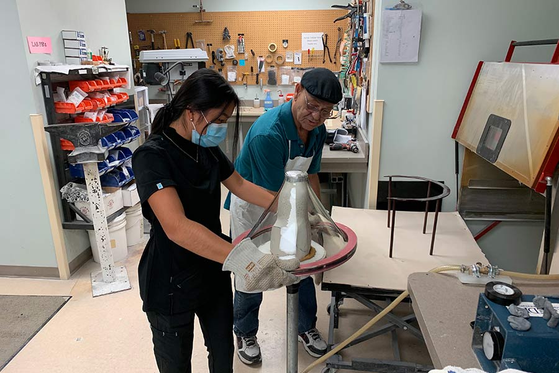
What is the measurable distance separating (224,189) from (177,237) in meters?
3.54

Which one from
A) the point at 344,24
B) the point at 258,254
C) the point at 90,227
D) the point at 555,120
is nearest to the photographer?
the point at 258,254

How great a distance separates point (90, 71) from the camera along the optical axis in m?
2.60

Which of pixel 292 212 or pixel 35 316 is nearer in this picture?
pixel 292 212

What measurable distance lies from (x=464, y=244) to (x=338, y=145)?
3.75 ft

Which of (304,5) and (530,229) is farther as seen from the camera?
(304,5)

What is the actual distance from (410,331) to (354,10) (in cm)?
253

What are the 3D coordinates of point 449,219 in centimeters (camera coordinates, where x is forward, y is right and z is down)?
(195, 84, 16)

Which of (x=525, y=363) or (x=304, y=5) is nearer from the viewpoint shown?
(x=525, y=363)

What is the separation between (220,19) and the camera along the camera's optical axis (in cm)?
483

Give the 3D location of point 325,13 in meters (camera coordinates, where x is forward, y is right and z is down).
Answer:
(4.74, 0.55, -2.07)

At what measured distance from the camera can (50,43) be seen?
2477 millimetres

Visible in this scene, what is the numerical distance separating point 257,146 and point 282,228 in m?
0.56

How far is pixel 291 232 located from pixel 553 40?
4.39 ft

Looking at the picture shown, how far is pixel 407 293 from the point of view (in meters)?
1.21

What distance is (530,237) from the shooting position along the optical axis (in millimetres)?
2086

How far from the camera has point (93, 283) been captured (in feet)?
8.66

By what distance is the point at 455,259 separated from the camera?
1.58m

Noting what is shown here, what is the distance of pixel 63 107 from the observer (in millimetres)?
2494

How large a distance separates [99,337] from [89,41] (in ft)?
6.94

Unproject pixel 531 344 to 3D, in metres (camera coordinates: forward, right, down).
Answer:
(0.73, 0.47, 0.29)

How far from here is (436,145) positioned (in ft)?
6.81

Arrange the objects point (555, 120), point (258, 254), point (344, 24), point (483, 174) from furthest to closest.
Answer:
point (344, 24)
point (483, 174)
point (555, 120)
point (258, 254)
